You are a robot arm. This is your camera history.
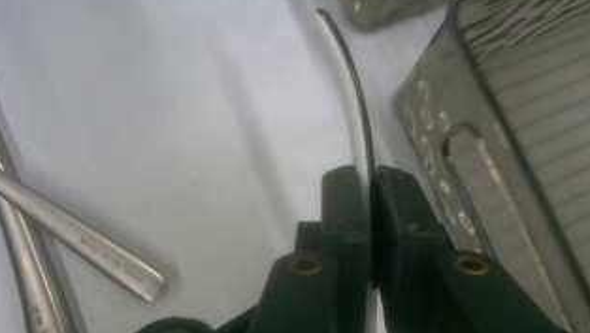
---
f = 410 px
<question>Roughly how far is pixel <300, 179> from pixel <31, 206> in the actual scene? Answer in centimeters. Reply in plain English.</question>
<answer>Just about 11 centimetres.</answer>
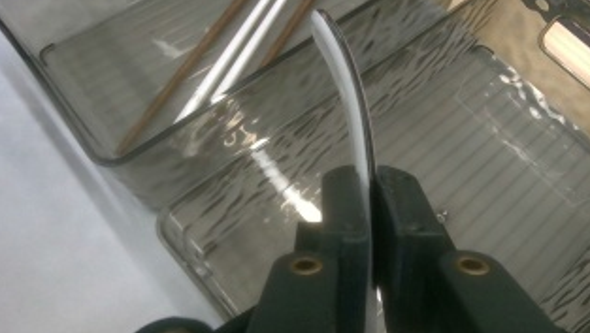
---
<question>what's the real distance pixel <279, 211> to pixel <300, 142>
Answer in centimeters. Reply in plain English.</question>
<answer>Close to 5 centimetres.</answer>
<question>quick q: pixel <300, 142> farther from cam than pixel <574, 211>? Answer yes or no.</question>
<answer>no</answer>
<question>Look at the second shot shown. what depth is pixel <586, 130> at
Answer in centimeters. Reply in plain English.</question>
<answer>27 centimetres or so.</answer>
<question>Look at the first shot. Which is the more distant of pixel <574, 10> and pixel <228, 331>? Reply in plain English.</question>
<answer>I'd go with pixel <574, 10>.</answer>
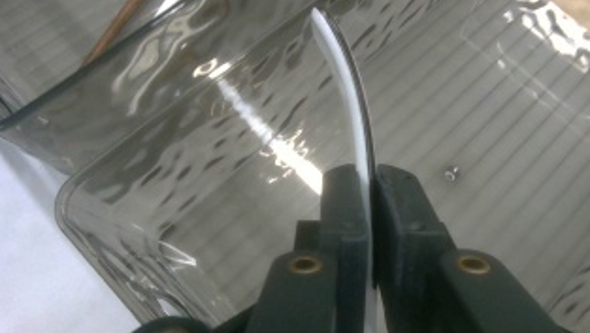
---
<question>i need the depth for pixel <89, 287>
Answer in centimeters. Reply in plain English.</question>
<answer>About 19 centimetres from the camera.</answer>
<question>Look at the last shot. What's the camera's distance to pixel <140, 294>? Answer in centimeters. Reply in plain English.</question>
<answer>12 centimetres from the camera.</answer>
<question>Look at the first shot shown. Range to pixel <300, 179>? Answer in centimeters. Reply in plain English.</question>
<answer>It's roughly 19 centimetres from the lens.</answer>
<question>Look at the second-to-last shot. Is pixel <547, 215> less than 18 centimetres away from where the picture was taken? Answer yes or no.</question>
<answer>no</answer>
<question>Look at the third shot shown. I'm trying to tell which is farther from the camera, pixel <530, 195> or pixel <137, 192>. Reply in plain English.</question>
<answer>Pixel <530, 195> is further.</answer>
